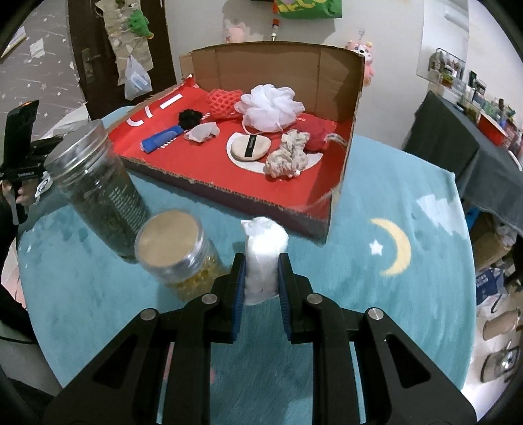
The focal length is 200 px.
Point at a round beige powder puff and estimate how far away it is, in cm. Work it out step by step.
Location: (240, 144)
Endpoints: (230, 148), (269, 148)
Size in the image = 269 - 230 = 39 px
Actual size ~ 5.0 cm
Distance = focal length * actual size / size in the image = 200 * 5.0 / 39 = 25.6 cm
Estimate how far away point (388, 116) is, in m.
0.91
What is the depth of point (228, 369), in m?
0.11
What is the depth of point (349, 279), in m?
0.15
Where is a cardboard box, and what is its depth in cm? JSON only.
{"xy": [326, 76], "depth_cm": 27.1}
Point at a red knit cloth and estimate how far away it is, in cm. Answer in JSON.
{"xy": [222, 101], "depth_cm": 29.6}
